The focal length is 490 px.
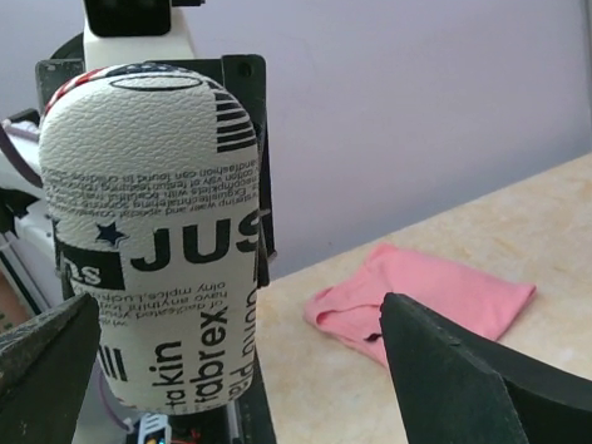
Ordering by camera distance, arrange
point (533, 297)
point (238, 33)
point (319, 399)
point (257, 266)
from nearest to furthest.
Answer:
point (257, 266) < point (319, 399) < point (533, 297) < point (238, 33)

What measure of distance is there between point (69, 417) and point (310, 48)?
720 millimetres

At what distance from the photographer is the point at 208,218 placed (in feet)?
0.443

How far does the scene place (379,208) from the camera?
88.0 centimetres

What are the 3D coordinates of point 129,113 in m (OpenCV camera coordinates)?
(-0.041, -0.027, 0.118)

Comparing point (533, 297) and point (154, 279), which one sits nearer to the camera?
point (154, 279)

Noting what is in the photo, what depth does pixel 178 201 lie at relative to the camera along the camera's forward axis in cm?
12.8

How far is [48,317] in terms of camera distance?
11.3 centimetres

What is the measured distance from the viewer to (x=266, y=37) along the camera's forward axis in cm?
74.2

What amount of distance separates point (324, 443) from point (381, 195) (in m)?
0.474

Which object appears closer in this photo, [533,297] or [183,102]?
[183,102]

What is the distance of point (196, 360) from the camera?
0.563 feet

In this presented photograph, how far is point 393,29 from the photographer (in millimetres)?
776

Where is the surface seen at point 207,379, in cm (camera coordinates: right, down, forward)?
(-3.4, 6.0, 18.3)

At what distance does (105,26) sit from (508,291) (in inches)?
20.65

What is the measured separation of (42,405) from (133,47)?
19.7 cm

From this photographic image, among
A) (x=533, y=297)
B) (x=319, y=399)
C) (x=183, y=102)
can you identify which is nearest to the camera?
(x=183, y=102)

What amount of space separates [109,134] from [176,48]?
0.496ft

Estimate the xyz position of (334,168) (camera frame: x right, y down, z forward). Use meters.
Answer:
(0.063, -0.089, 0.838)

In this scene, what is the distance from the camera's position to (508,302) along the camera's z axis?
22.79 inches

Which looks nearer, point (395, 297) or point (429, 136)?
point (395, 297)

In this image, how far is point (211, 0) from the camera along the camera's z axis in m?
0.707

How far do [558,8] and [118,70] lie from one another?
88.3 cm
